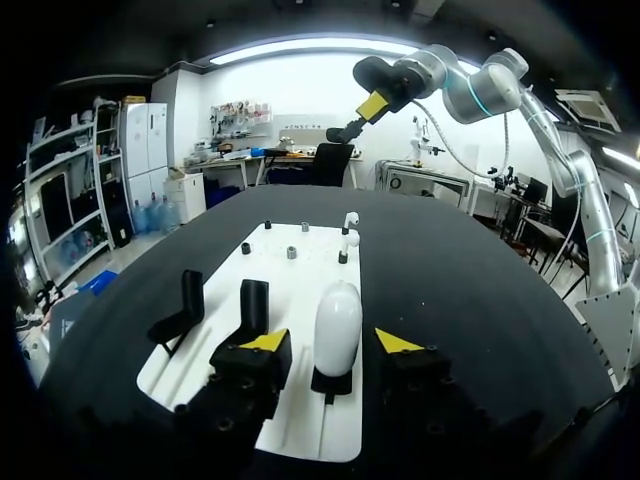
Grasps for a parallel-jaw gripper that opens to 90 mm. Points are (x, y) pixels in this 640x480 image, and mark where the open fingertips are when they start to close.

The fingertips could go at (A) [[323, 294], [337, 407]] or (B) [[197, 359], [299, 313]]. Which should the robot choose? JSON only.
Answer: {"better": "A", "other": "misses"}

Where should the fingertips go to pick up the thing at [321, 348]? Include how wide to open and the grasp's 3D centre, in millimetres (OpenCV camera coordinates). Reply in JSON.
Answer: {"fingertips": [[293, 344], [376, 351]], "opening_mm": 46, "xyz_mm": [0, 53, 107]}

